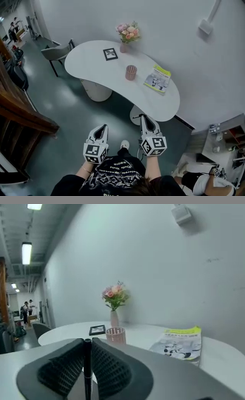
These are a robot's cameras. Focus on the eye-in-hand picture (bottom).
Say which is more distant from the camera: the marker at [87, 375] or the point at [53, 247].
the point at [53, 247]
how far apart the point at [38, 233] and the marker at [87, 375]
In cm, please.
278.8 centimeters
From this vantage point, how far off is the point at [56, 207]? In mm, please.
1135 millimeters
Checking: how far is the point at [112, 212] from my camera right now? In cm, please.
74.8 centimeters
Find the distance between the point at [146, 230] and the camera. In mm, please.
640 millimeters
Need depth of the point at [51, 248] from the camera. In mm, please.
1995 millimeters
